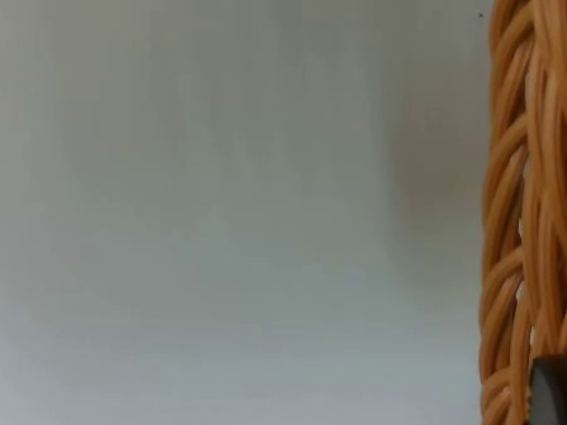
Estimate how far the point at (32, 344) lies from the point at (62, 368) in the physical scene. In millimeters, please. Around 11 millimeters, point to point.
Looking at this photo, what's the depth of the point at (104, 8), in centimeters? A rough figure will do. That's 19 centimeters.
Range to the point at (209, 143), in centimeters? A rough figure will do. The depth is 21 centimeters.
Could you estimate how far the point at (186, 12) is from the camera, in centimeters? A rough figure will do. Depth: 20 centimeters.
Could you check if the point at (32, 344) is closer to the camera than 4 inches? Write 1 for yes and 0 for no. 0
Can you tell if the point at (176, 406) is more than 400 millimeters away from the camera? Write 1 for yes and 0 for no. 0
